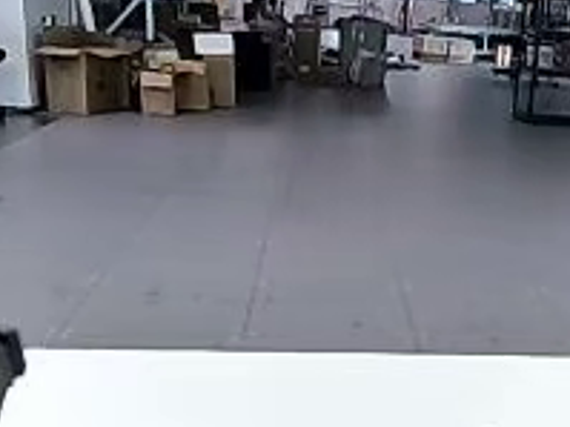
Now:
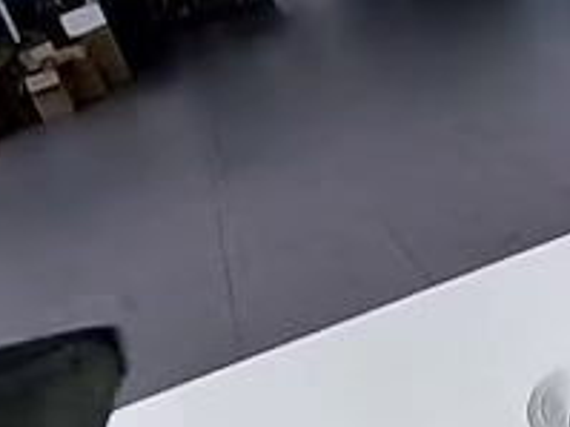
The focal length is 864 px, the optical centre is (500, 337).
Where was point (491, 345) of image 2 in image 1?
[461, 405]
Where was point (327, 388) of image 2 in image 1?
[329, 392]
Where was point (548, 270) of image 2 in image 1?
[525, 372]
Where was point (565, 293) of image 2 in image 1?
[531, 391]
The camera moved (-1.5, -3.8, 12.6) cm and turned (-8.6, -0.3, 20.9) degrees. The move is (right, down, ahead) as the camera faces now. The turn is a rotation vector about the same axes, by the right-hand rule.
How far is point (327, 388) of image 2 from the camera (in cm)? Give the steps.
Match in image 1: (329, 392)
Lens distortion: small
With the camera's turn undone = (329, 392) rotated by (8.6, 0.3, -20.9) degrees = (342, 321)
Disparity in y = 321 - 388 = -67 px
Pixels from centre = 321 - 337 = -16 px
Depth = (focal length * move down - pixels from centre * move ahead) / disparity = (864 * (-3.8) - (-16) * 12.6) / (-67) = (-3283.2 - (-201.6)) / (-67) = -3081.6 / (-67) = 46.0 cm
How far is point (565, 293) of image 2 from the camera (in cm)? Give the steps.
Match in image 1: (531, 391)
Lens distortion: small
With the camera's turn undone = (531, 391) rotated by (8.6, 0.3, -20.9) degrees = (529, 248)
Disparity in y = 248 - 293 = -45 px
Pixels from centre = 248 - 337 = -89 px
Depth = (focal length * move down - pixels from centre * move ahead) / disparity = (864 * (-3.8) - (-89) * 12.6) / (-45) = (-3283.2 - (-1121.4)) / (-45) = -2161.8 / (-45) = 48.0 cm
